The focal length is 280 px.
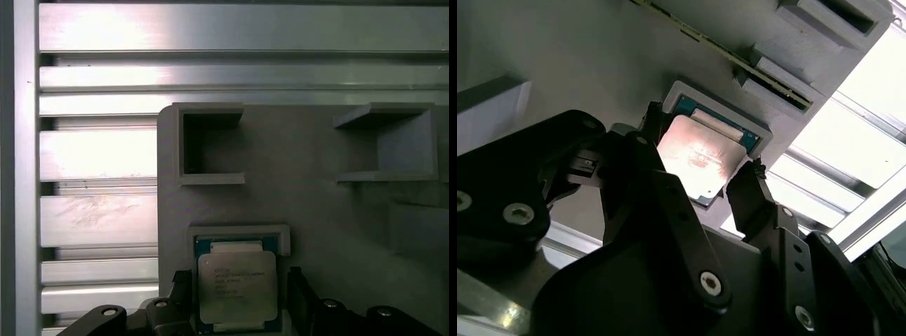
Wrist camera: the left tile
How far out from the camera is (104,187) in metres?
0.171

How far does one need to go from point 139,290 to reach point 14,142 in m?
0.119

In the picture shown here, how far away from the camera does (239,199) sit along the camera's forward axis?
0.166 m

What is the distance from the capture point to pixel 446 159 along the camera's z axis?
0.564ft

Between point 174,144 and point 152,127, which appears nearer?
point 174,144

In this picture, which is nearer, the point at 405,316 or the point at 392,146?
the point at 405,316

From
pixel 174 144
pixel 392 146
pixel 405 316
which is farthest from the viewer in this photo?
pixel 392 146

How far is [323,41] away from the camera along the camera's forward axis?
0.588 feet

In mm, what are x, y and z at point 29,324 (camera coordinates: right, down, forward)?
(-116, 92, 165)

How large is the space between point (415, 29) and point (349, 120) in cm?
9.2

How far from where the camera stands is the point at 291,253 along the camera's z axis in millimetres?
167

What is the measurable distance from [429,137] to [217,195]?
11.2cm

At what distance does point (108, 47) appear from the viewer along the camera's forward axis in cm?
17.2

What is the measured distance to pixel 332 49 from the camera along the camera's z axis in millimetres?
180

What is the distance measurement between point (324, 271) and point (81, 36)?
0.209m

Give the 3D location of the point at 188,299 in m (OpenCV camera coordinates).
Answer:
(-0.017, 0.062, 0.134)

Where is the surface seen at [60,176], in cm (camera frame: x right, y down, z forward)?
(-9.9, 0.3, 16.9)

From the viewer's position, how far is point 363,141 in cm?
17.1

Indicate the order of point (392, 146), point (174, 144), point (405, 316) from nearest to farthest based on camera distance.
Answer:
point (405, 316) → point (174, 144) → point (392, 146)

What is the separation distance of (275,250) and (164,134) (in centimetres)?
9.3

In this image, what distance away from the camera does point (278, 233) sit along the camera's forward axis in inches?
6.14

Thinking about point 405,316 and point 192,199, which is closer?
point 405,316

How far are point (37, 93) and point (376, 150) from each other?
8.35 inches
